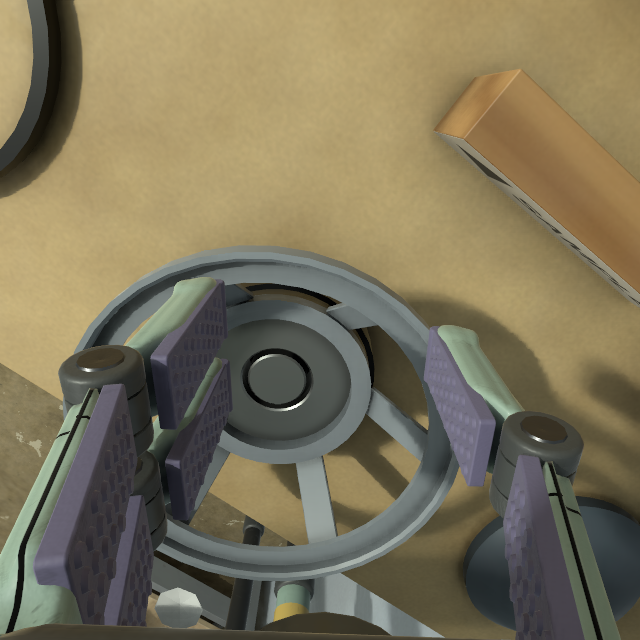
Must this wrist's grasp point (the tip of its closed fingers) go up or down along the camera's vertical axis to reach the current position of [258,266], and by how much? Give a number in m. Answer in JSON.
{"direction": "up", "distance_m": 0.036}

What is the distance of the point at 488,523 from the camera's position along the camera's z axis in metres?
0.34

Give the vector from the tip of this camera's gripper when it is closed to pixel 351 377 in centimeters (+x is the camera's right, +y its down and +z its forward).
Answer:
(1.4, 1.4, 11.5)

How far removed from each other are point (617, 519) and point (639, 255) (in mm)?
210

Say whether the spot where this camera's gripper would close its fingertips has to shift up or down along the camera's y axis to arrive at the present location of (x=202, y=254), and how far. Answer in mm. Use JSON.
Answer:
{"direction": "up", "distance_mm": 40}

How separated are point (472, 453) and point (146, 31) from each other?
0.23 metres

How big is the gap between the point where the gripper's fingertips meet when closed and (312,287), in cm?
6.1

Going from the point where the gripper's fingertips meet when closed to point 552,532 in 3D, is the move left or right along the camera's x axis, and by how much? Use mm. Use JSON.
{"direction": "right", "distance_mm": 34}

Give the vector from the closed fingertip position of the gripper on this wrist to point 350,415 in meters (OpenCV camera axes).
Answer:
(0.014, 0.035, 0.125)

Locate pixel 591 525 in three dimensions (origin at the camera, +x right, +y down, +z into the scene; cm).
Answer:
(17.8, 13.5, 31.5)

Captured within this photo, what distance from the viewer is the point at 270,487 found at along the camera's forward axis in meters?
0.33

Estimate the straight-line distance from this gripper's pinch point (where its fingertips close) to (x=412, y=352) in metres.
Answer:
0.07

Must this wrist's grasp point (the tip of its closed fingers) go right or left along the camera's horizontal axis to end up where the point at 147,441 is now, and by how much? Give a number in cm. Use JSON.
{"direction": "left", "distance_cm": 3.7}

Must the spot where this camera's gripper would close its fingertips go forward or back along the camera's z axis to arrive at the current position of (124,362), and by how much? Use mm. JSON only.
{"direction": "back", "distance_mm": 41}

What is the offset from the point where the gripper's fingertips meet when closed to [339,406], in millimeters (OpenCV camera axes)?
(9, 32, 132)

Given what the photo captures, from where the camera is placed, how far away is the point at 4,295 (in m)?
0.28

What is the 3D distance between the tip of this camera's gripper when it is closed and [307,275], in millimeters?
62

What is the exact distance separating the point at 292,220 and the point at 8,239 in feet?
0.52

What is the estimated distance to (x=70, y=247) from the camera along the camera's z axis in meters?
0.27

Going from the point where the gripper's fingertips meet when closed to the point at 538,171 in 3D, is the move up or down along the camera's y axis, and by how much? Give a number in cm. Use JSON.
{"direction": "up", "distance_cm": 7.3}
